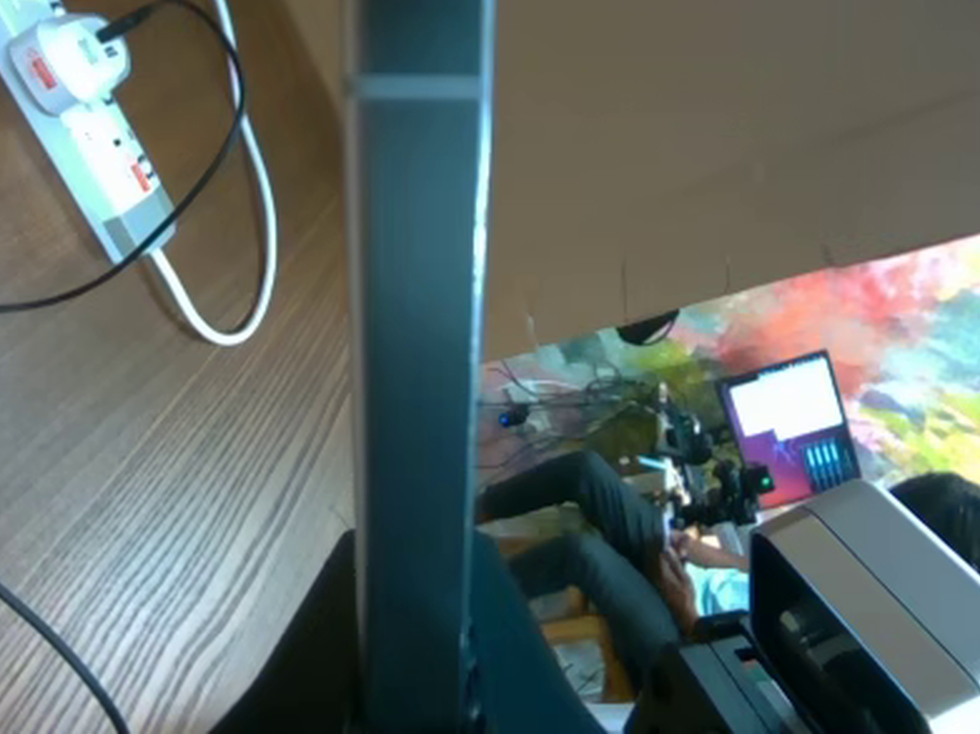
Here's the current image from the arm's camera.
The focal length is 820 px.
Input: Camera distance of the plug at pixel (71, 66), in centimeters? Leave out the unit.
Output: 45.5
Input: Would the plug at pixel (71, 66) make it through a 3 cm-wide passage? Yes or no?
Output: No
